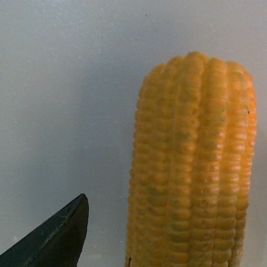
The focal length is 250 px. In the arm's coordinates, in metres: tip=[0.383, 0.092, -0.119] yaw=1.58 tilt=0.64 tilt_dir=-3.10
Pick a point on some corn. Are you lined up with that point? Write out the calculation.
Corn: pixel (190, 139)
Spot straight below the gripper: (191, 204)
Gap right in the image ≈ -0.002 m
Gap up in the image ≈ 0.024 m
Image right, in the arm's axes = (cos(yaw), sin(yaw)) = (cos(1.58), sin(1.58)) = (-0.009, 1.000)
Image up, in the arm's axes = (-sin(yaw), cos(yaw)) = (-1.000, -0.009)
Move = gap right × image right + gap up × image up = -0.002 × (-0.009, 1.000) + 0.024 × (-1.000, -0.009) = (-0.024, -0.002) m
Goal = tip + move = (0.383, 0.092) + (-0.024, -0.002) = (0.359, 0.090) m
Distance to move = √((-0.024)² + (-0.002)²) = 0.024 m
Lined up (within 0.02 m)? 0.024 ≥ 0.02, so no
